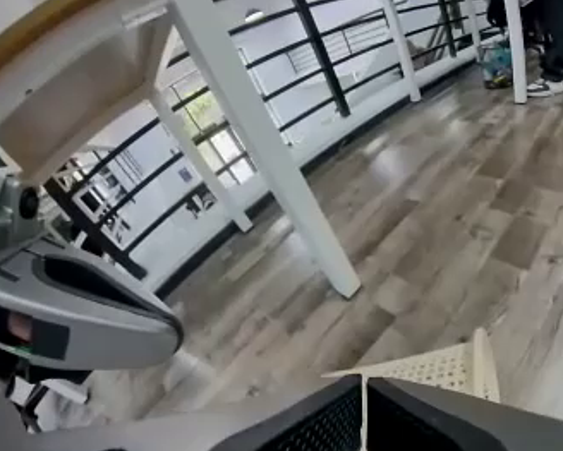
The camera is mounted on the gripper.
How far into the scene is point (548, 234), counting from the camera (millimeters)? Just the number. 408
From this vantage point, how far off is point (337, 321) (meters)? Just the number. 0.603
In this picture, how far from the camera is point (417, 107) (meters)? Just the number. 1.424
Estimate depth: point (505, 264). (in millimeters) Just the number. 434
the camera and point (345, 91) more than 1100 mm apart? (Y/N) Y
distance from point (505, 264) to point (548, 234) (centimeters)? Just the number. 15.8
